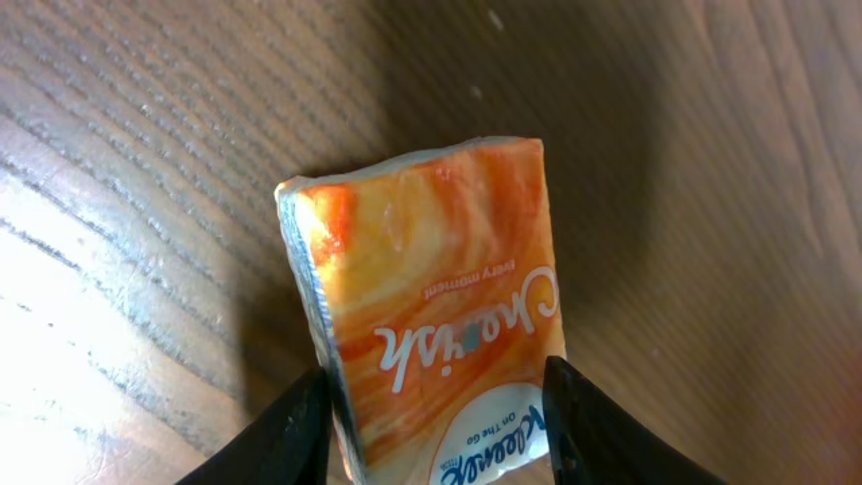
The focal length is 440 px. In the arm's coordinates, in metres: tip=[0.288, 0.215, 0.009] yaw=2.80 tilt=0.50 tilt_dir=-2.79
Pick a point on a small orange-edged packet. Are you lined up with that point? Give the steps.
Small orange-edged packet: pixel (418, 233)
Spot straight below the gripper: (426, 400)
Error right in the image ≈ -0.006 m
Error up in the image ≈ 0.038 m
Image right, in the arm's axes = (cos(yaw), sin(yaw)) = (cos(2.80), sin(2.80)) = (-0.942, 0.335)
Image up, in the arm's axes = (-sin(yaw), cos(yaw)) = (-0.335, -0.942)
Move = error right × image right + error up × image up = -0.006 × (-0.942, 0.335) + 0.038 × (-0.335, -0.942) = (-0.007, -0.038) m
New position = tip + move = (0.288, 0.215) + (-0.007, -0.038) = (0.281, 0.177) m
Distance to move = √((-0.007)² + (-0.038)²) = 0.039 m
Lined up (within 0.02 m)? 0.039 ≥ 0.02, so no
